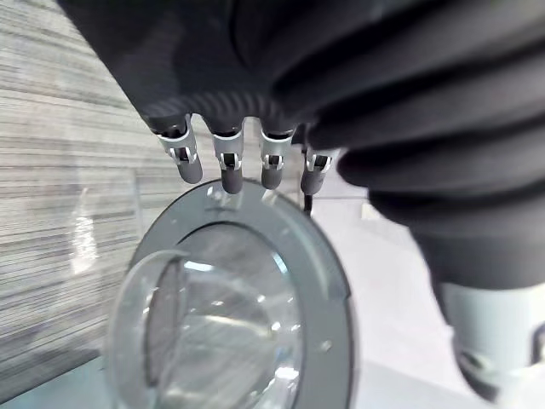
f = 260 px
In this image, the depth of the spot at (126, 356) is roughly twenty-nine centimetres.
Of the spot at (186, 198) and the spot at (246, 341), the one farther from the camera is the spot at (186, 198).
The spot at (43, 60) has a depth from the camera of fifty centimetres.
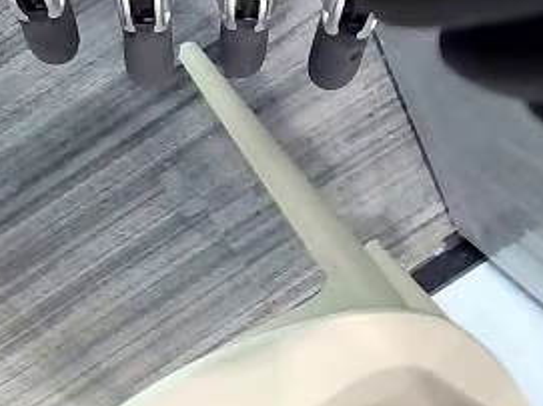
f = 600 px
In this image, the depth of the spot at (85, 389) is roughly ninety-two centimetres.
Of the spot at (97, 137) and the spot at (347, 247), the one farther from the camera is the spot at (97, 137).
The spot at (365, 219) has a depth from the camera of ninety-two centimetres.
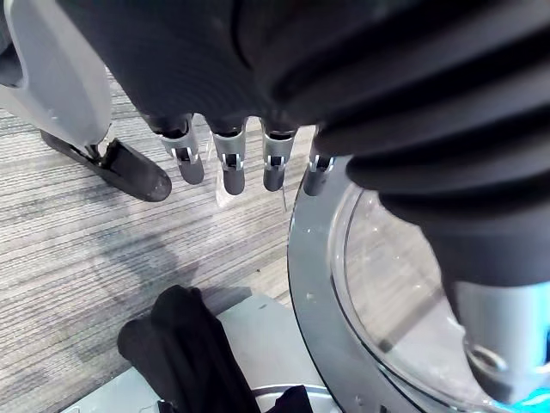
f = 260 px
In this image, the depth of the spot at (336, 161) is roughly twenty-two centimetres.
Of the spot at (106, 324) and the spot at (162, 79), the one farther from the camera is the spot at (106, 324).
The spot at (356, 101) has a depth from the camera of six centimetres.
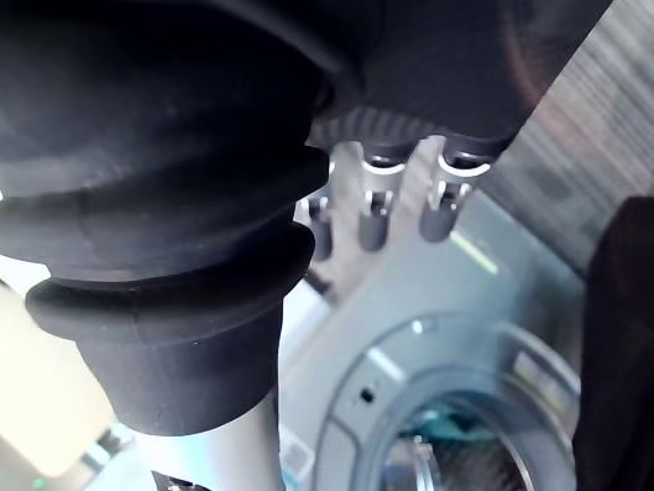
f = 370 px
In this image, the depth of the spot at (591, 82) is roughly fifty centimetres.
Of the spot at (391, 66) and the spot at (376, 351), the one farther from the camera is the spot at (376, 351).
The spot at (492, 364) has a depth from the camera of fifty-four centimetres.
